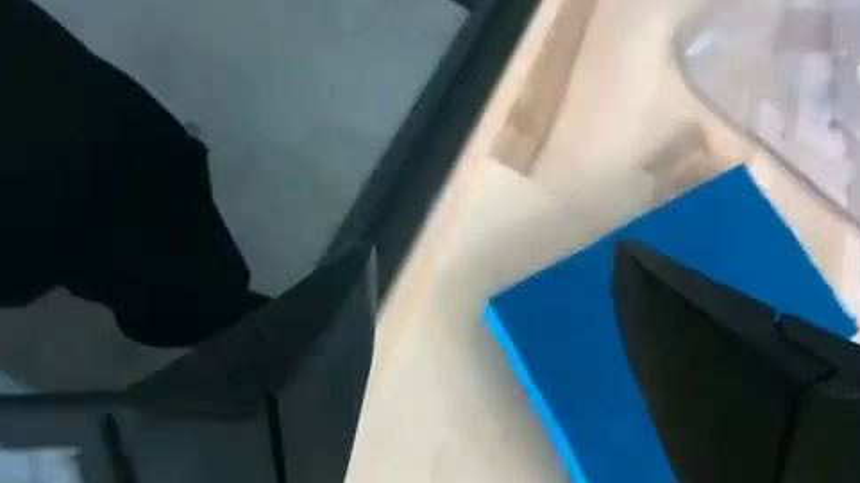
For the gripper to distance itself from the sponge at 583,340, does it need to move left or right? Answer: left
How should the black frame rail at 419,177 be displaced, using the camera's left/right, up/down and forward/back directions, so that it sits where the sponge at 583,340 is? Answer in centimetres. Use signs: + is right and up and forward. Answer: [+4.5, -4.4, -1.8]
